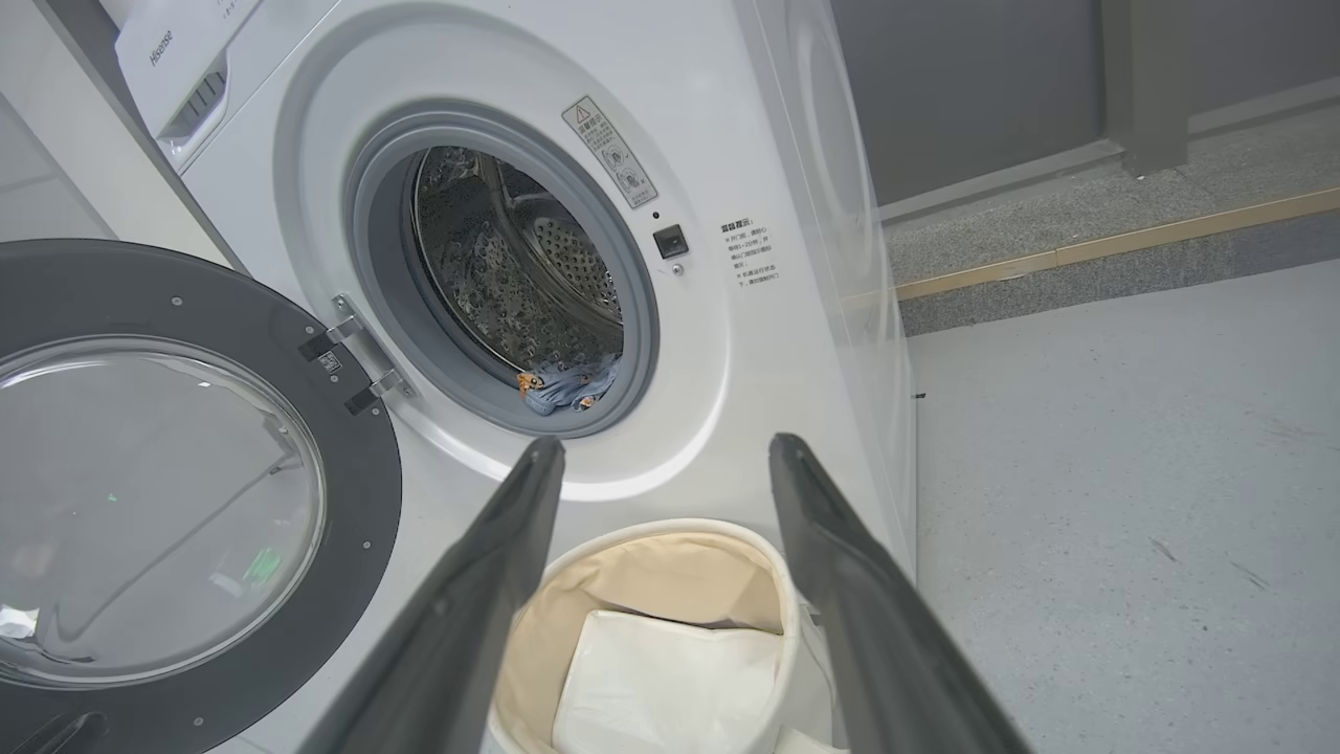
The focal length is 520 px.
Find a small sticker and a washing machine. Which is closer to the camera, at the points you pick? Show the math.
Small sticker: at (583, 116), depth: about 36.9 cm
Washing machine: at (472, 184), depth: about 76.3 cm
Compare the depths: 36.9 < 76.3
Closer: small sticker
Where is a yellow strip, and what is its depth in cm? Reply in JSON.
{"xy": [1207, 228], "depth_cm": 77.6}
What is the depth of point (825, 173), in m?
0.434
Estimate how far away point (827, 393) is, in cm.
40.8
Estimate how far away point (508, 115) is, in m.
0.391
